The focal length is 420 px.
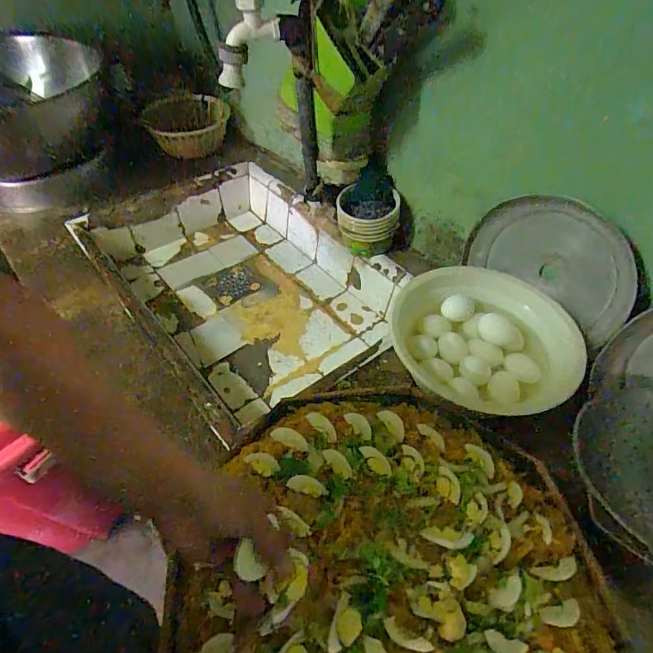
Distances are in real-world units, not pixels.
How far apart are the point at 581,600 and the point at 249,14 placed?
0.736 m

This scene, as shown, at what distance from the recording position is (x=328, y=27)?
554mm

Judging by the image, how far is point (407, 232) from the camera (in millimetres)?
771

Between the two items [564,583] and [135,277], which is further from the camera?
[135,277]

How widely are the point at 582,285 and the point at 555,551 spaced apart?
368mm

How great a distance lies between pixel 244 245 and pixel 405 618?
2.570 ft

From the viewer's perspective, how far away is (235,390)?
2.358 feet

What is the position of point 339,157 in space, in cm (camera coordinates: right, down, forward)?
(2.2, -28.4, 71.0)

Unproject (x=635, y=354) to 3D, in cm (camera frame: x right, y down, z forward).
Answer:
(38.6, 3.5, 53.1)

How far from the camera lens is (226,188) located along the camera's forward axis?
1.017 m

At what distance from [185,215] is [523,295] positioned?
0.724 metres

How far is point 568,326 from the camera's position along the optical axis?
2.023 ft

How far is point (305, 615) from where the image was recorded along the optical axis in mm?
372

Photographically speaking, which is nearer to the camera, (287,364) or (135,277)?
(287,364)

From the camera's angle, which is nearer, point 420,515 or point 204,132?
point 420,515

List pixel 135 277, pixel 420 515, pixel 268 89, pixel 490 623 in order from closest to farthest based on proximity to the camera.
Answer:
pixel 490 623 < pixel 420 515 < pixel 268 89 < pixel 135 277

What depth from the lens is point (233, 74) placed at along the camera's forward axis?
1.902ft

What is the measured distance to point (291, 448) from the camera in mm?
478

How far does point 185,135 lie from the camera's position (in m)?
0.898

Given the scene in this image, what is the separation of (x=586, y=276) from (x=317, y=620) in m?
0.551

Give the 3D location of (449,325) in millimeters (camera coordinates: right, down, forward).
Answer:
(186, -1, 641)

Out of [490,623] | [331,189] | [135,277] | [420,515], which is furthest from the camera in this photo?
[135,277]
